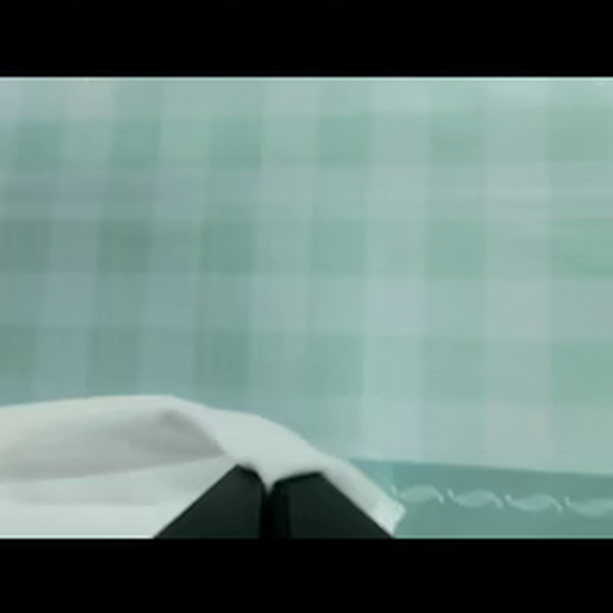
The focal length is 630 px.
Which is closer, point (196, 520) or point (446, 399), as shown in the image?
point (196, 520)

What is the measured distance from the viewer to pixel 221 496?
149 mm

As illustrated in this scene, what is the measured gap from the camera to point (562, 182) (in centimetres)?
46.2

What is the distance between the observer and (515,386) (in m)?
0.433

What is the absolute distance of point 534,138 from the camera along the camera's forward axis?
469 mm

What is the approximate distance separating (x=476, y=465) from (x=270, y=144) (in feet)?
0.916

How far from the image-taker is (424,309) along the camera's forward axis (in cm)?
45.1

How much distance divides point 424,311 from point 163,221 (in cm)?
20.8

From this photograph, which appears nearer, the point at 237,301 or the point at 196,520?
the point at 196,520

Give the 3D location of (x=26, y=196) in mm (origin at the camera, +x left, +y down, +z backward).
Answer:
(225, -88, -498)

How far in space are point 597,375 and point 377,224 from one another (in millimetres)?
180

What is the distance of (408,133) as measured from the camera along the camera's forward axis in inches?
18.96

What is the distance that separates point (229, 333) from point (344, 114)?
0.189 m

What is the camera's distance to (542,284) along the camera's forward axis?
447 millimetres

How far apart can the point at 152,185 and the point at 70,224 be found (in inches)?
2.83

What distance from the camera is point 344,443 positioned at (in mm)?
432

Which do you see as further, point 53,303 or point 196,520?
point 53,303

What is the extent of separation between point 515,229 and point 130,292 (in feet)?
0.926

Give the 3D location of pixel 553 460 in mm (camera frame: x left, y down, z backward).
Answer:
(-162, 101, -421)

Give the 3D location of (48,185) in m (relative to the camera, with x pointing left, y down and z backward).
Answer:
(0.207, -0.097, -0.498)

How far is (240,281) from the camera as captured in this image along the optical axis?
0.466m
